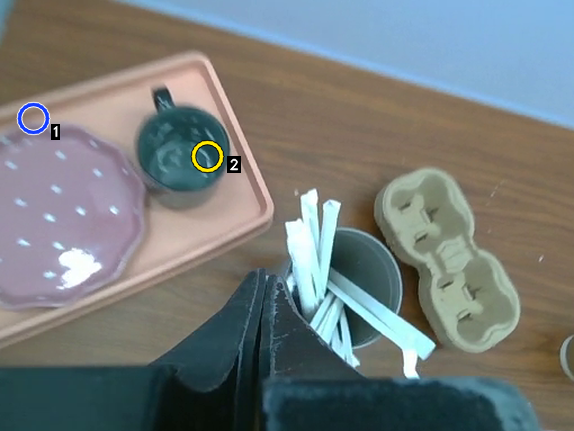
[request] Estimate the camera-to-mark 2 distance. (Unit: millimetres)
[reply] 501 millimeters
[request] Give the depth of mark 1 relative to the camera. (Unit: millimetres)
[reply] 476 millimeters
